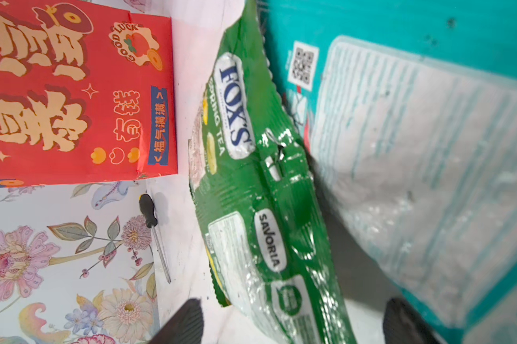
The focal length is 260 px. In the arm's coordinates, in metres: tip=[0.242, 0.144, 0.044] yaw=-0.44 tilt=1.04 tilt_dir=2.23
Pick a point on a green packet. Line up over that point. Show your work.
Green packet: pixel (251, 180)
Spot straight below the gripper: (295, 310)
Offset right in the picture ≈ -0.019 m
Offset up in the picture ≈ 0.042 m
Picture right, in the arm's axes = (cos(yaw), sin(yaw)) = (cos(-0.44), sin(-0.44)) = (0.905, -0.426)
Picture up, in the arm's axes = (-sin(yaw), cos(yaw)) = (0.426, 0.905)
Move = offset right × picture right + offset up × picture up = -0.019 × (0.905, -0.426) + 0.042 × (0.426, 0.905) = (0.001, 0.046) m
New position = tip + move = (0.242, 0.144) + (0.001, 0.046) = (0.243, 0.190) m
Length of the move = √(0.001² + 0.046²) = 0.046 m
Lined up before moving (within 0.02 m)? 0.046 ≥ 0.02, so no
